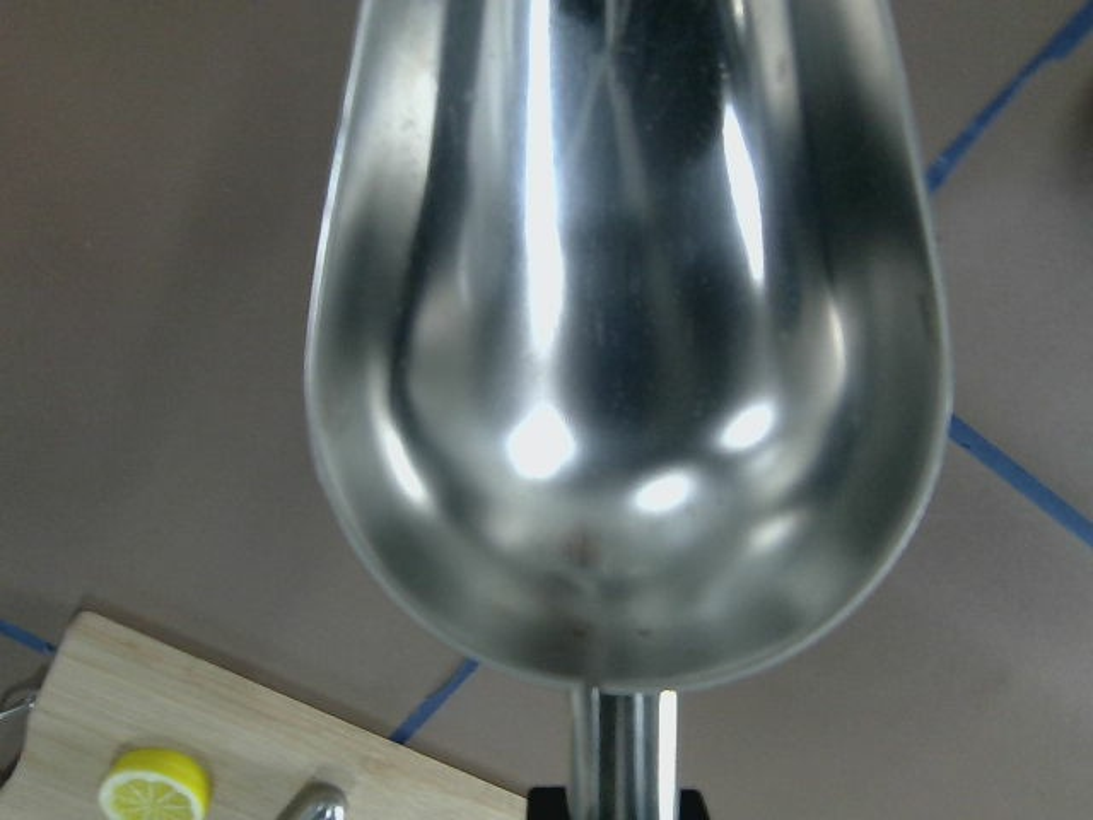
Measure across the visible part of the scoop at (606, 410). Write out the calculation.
Real size ≈ 12.6 cm
Edges: (308, 410), (948, 410)
Size in pixels = 948 − 308 = 640 px
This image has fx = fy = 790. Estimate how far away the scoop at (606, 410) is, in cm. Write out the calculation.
Depth = focal length × real size ÷ size in pixels = 790 × 12.6 ÷ 640 = 15.6 cm
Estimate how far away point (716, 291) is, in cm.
15.4
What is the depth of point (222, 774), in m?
0.461
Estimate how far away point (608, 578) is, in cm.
13.6
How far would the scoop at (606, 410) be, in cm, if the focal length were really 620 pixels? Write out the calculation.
Depth = focal length × real size ÷ size in pixels = 620 × 12.6 ÷ 640 = 12.2 cm
